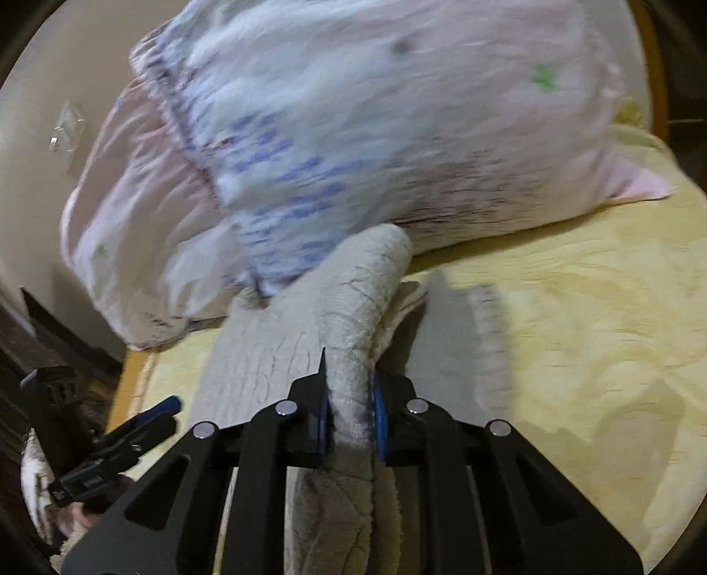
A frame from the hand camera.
distance from camera to the point at (305, 449)? Answer: 0.064 metres
What distance separates the point at (370, 172) from the camera? Answer: 0.168 metres
From the camera, how far is the point at (267, 101)? Answer: 0.152 metres
Range to the point at (436, 85)? Answer: 0.124 metres
